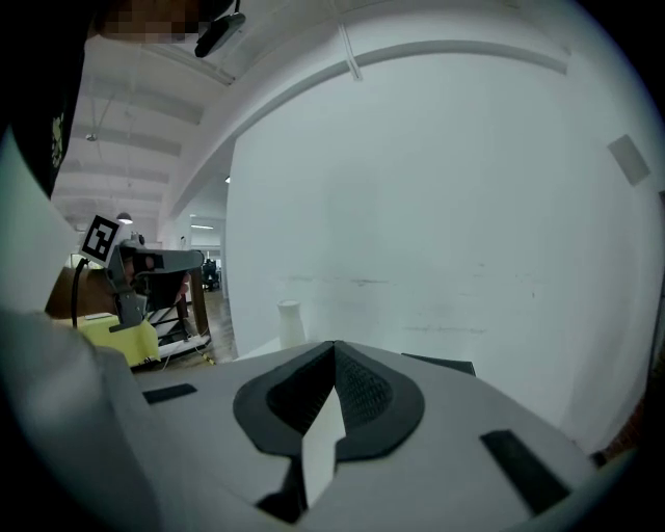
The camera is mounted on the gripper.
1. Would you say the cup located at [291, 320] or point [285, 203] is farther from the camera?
point [285, 203]
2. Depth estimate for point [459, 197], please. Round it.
38 cm
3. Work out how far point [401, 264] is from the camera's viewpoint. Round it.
48 cm
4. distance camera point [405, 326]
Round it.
47 cm
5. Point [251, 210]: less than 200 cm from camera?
yes
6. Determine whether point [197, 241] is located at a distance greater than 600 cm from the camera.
no
